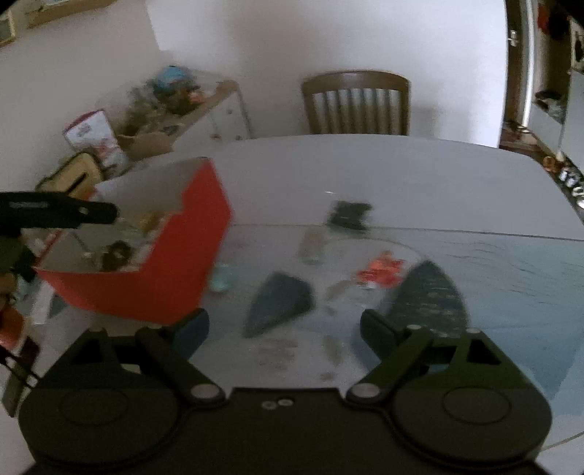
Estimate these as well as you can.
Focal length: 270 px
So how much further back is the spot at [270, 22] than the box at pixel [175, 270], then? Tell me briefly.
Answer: Approximately 56.8 cm.
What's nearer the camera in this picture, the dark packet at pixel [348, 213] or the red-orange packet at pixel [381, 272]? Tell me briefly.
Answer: Should be the red-orange packet.
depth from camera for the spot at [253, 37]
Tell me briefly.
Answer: It's 90.9 cm away.
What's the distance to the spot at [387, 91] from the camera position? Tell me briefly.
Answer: About 92.0 cm from the camera.
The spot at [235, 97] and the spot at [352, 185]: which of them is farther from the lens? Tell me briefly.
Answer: The spot at [235, 97], I'd say.
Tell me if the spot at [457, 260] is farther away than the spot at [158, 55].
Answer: no
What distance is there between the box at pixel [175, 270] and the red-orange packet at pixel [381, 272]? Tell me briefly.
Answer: 22.4 cm or so.
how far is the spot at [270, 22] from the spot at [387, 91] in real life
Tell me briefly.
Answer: Around 57.1 cm, point to point.
